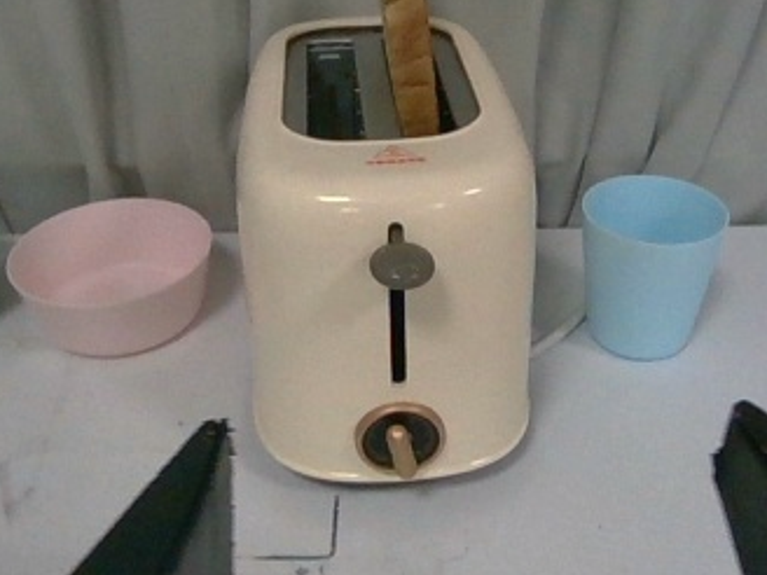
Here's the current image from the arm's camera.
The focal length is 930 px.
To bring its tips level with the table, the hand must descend 25.3 cm.
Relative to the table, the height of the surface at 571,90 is 11.4 cm.
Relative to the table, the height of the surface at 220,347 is 0.0 cm.
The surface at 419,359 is 8.4 cm above the table.
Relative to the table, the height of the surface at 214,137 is 8.8 cm.
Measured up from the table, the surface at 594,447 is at 0.0 cm.
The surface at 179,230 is 3.4 cm above the table.
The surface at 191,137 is 8.8 cm above the table.
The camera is 32.1 cm above the table.
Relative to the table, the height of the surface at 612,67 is 13.1 cm.
